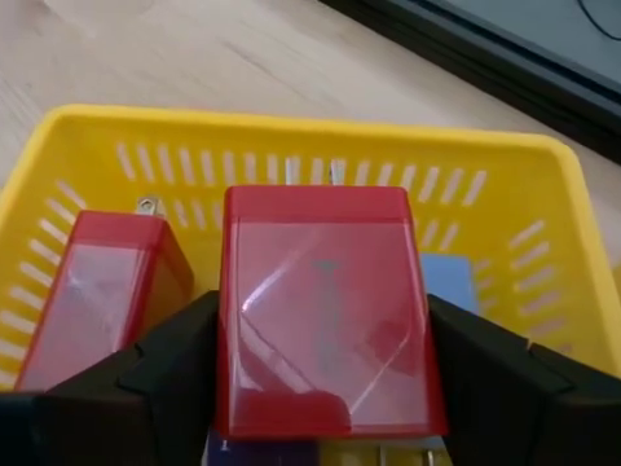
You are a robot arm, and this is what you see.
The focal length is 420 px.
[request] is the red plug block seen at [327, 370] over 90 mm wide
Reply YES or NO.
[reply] NO.
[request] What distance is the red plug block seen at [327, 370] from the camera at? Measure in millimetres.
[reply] 78 mm.
